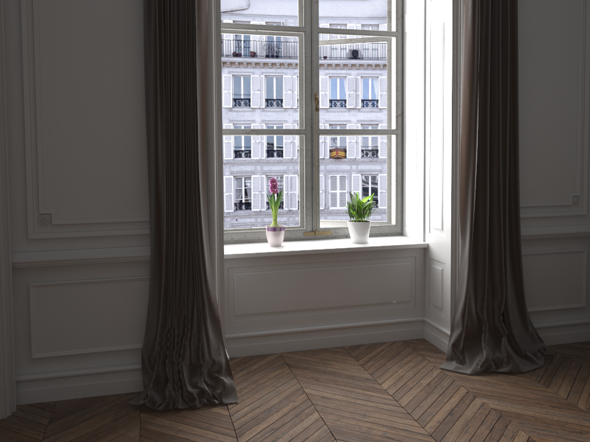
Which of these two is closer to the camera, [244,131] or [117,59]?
[117,59]

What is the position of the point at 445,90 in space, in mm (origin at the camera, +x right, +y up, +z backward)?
(988, 859, -3566)

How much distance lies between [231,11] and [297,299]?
4.19m

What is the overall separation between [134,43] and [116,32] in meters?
0.11

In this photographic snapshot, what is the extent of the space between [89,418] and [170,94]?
1.74 meters

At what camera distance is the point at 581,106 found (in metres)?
3.75

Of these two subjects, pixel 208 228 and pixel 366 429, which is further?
pixel 208 228

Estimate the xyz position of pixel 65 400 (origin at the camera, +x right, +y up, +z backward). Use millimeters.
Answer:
(-1253, -972, -3076)

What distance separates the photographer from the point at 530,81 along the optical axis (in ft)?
11.9

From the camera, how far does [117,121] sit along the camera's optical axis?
299 cm

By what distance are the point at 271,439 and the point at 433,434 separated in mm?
765

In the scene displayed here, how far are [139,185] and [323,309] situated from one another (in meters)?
1.53

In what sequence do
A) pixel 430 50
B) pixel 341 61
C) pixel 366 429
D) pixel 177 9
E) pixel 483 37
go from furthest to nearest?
1. pixel 341 61
2. pixel 430 50
3. pixel 483 37
4. pixel 177 9
5. pixel 366 429

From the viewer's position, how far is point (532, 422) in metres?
2.81

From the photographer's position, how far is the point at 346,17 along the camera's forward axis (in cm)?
676

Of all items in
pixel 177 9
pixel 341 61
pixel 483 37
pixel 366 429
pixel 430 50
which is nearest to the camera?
pixel 366 429

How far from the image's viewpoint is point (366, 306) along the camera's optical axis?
153 inches

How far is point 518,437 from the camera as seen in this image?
2666 millimetres

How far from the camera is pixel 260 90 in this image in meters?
6.71

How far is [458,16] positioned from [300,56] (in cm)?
117

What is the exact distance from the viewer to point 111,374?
3128mm

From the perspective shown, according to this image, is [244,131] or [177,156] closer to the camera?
[177,156]

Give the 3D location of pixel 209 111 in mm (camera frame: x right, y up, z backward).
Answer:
(-482, 617, -3057)
